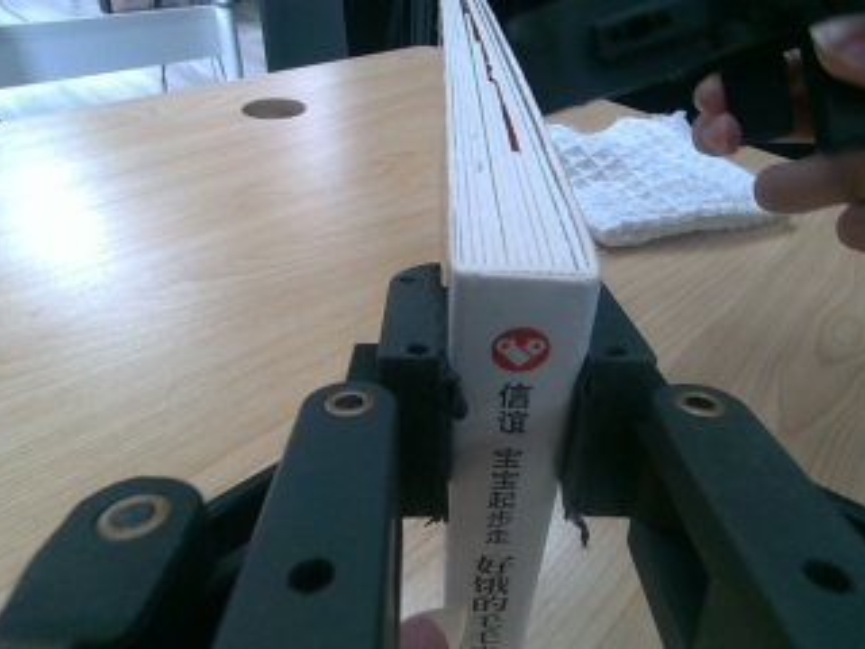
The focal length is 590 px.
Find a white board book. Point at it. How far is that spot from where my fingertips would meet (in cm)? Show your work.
Where the fingertips would meet: at (479, 299), depth ≈ 10.8 cm
White board book: at (523, 277), depth ≈ 7.2 cm
Forward = object depth - fingertip depth = 7.2 - 10.8 = -3.6 cm
Right of the fingertips ≈ 0.4 cm
Down from the fingertips ≈ -0.1 cm
Straight-line distance = √(forward² + right² + down²) = √((-3.6)² + 0.4² + (-0.1)²) = 3.6 cm
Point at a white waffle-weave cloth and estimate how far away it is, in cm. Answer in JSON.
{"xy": [658, 190], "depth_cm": 33.6}
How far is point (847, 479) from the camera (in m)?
0.204
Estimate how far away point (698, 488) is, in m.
0.061
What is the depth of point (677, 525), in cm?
7.2
